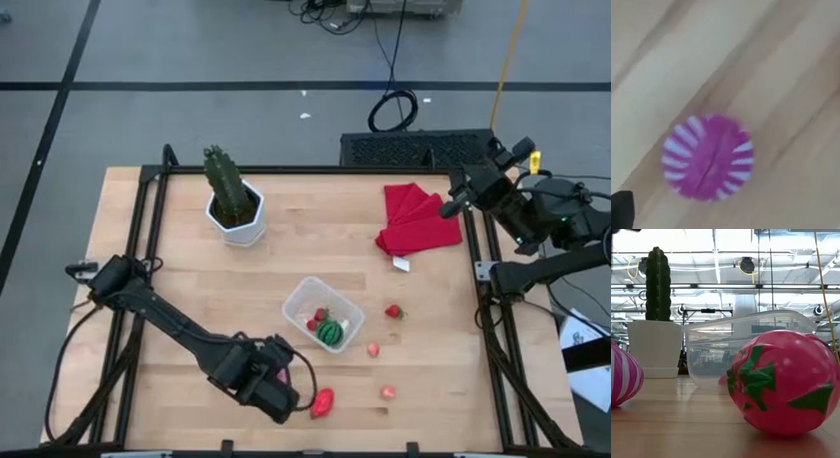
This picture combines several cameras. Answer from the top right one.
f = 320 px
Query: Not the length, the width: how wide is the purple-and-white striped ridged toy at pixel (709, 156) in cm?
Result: ~5.3 cm
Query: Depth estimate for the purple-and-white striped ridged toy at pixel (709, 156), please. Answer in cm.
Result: ~18.0 cm
